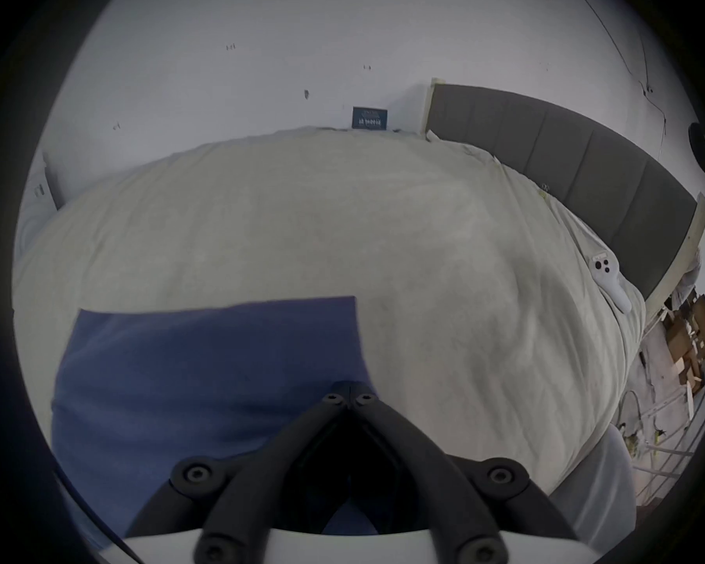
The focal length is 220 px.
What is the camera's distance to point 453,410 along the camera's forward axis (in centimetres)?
12.6

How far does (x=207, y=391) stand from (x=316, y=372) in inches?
3.02

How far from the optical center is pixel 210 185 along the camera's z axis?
0.32m

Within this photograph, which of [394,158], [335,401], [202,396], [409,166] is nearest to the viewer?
[335,401]

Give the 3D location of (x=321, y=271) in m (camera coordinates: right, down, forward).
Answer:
(-0.028, -0.010, 0.197)

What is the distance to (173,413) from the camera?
0.328 ft

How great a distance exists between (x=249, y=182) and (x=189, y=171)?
249 millimetres

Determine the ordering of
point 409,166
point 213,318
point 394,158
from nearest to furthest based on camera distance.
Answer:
point 213,318 < point 409,166 < point 394,158

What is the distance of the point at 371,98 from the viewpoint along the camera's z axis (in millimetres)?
826

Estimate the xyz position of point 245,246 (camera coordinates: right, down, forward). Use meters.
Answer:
(-0.111, -0.038, 0.212)

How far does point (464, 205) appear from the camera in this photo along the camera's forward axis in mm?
312

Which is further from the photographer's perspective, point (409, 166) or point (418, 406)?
point (409, 166)

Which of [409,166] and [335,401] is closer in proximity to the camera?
[335,401]

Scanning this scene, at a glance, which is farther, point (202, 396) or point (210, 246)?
point (210, 246)

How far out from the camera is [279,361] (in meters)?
0.14

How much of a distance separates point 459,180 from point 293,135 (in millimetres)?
621

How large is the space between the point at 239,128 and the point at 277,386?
1102mm

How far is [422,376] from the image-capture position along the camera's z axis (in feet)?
0.46

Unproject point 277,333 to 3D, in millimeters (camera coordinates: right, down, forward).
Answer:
(-53, 36, 149)

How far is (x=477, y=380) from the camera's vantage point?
13.9cm

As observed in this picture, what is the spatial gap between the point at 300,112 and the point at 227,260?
38.43 inches

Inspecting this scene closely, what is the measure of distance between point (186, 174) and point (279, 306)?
0.48 m

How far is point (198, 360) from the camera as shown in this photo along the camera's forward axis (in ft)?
0.41
